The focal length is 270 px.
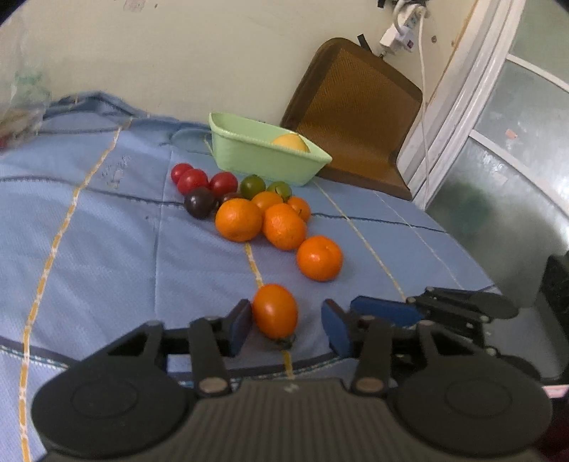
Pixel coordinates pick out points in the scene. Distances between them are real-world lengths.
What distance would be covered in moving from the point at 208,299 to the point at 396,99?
61.5cm

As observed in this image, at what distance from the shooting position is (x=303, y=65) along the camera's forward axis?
0.424 meters

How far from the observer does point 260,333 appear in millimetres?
155

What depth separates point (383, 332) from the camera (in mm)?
88

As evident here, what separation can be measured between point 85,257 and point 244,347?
122 mm

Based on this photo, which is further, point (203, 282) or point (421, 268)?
point (421, 268)

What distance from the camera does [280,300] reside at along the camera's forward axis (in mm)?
148

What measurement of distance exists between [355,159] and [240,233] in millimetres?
460

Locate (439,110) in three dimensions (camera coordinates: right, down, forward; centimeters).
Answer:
(41.2, -37.3, 58.5)

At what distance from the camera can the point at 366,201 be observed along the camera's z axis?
0.434 meters

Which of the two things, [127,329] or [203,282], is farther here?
[203,282]

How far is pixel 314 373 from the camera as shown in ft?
0.485

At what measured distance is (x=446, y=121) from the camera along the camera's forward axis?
1.963ft

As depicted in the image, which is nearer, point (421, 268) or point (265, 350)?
point (265, 350)

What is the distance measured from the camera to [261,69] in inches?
15.89

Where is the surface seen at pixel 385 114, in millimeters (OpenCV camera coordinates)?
(227, -313, 555)

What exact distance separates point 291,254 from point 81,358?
18.0 cm
